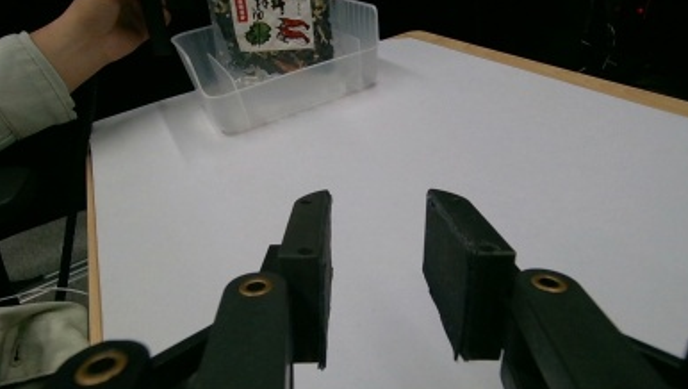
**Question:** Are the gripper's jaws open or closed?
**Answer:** The gripper's jaws are open, with a gap between them.

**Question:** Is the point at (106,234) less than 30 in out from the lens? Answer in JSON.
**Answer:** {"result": true}

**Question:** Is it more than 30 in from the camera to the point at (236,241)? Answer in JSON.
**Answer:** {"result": false}

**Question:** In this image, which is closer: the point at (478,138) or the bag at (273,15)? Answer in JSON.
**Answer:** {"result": "point at (478,138)"}

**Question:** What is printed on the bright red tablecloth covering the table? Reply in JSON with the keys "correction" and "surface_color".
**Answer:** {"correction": "There is no bright red tablecloth; the tabletop is a plain white surface.", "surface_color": "white"}

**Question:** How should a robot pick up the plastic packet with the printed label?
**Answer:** Grip it gently by its upper part and lift it straight up, without squeezing hard enough to tear the packaging.

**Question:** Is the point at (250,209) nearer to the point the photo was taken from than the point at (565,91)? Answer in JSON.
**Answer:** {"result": true}

